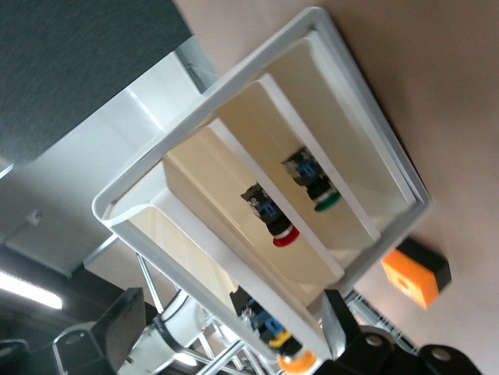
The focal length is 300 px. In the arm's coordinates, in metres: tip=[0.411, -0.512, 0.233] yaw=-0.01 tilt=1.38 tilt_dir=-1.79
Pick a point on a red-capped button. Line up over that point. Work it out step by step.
Red-capped button: at (269, 219)
Spot straight below the gripper: right of the image
Gap right in the image ≈ -0.027 m
Gap up in the image ≈ -0.174 m
Image right, in the arm's axes = (cos(yaw), sin(yaw)) = (cos(-0.01), sin(-0.01)) = (1.000, -0.010)
Image up, in the arm's axes = (-sin(yaw), cos(yaw)) = (0.010, 1.000)
Move = gap right × image right + gap up × image up = -0.027 × (1.000, -0.010) + (-0.174) × (0.010, 1.000) = (-0.029, -0.174) m
New position = tip + move = (0.411, -0.512) + (-0.029, -0.174) = (0.382, -0.686) m
Length of the move = √((-0.029)² + (-0.174)²) = 0.176 m
Lined up already (within 0.02 m)? 0.176 ≥ 0.02, so no
